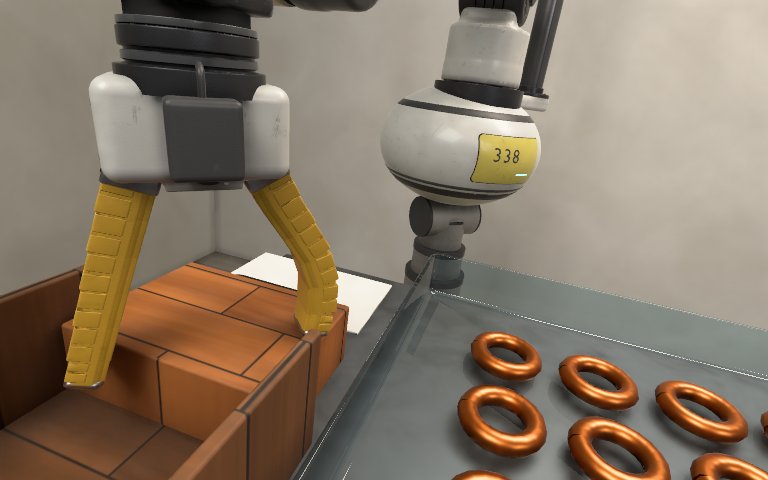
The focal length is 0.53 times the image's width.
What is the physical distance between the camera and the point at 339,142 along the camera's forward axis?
194.8 cm

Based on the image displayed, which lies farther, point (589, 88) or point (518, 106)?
point (589, 88)

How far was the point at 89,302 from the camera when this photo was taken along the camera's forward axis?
0.697ft

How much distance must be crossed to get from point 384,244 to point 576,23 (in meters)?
1.19

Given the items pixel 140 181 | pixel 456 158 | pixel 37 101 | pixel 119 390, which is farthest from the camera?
pixel 37 101

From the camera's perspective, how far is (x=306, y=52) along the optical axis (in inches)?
73.54

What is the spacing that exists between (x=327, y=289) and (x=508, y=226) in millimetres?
1658

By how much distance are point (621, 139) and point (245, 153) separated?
1730mm

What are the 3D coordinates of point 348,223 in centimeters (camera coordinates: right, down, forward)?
(-17.6, -8.2, 206.0)

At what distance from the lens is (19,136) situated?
4.297 ft

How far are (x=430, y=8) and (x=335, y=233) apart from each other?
108.1 centimetres

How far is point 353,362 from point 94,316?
0.21 meters

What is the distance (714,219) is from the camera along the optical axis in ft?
5.18

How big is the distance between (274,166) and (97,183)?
173.4cm

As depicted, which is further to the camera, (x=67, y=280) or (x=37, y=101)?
(x=37, y=101)

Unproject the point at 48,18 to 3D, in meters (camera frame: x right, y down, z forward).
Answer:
(-1.058, -0.698, 1.313)

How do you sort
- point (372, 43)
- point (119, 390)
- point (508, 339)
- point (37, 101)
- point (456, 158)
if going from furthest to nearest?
point (372, 43), point (37, 101), point (456, 158), point (508, 339), point (119, 390)

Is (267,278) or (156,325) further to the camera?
(267,278)

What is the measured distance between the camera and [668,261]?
167.2 centimetres

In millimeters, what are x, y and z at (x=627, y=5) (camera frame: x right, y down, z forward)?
(858, -826, 1467)

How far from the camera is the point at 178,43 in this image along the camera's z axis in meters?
0.18

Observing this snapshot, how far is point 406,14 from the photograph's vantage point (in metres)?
1.70

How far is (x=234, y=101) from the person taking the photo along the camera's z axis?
182 millimetres
